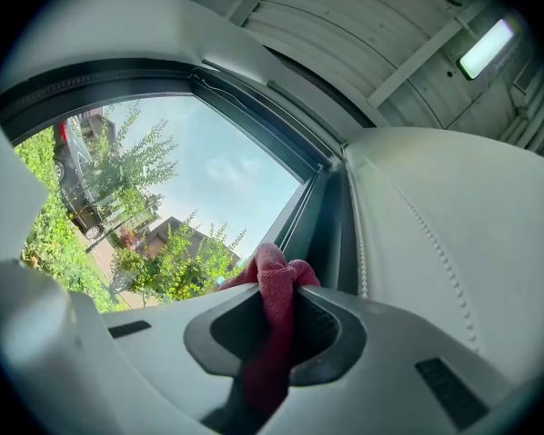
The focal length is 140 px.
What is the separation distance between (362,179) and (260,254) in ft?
0.992

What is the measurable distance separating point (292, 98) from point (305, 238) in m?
1.124

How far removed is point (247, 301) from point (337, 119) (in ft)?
3.876

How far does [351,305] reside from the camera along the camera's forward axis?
0.061 m

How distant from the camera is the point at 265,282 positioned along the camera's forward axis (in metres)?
0.088

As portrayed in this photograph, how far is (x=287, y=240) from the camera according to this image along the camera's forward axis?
16.1cm

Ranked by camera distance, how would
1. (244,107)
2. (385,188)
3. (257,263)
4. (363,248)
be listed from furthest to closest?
(244,107)
(385,188)
(363,248)
(257,263)

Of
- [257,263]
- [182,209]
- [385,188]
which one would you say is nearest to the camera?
[257,263]

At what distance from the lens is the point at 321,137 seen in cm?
40.7

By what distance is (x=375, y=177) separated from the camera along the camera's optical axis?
230 millimetres

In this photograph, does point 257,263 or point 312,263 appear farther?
point 312,263

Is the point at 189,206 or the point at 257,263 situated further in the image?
the point at 189,206

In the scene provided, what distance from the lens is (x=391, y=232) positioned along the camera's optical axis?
0.122 m

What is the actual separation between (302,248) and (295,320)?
0.273 feet

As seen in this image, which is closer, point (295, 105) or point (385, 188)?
point (385, 188)

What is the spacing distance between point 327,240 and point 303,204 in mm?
96

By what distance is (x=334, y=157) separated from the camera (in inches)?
16.29

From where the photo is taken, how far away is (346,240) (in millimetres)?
154

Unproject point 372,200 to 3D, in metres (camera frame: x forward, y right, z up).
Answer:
(0.194, 0.166, 0.029)

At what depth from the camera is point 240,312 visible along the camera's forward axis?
0.228ft

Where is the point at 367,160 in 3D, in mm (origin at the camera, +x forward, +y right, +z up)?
(324, 269, 165)

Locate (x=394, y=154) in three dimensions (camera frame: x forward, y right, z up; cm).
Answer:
(20.8, 25.0, 13.1)

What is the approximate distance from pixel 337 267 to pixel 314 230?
0.235 ft
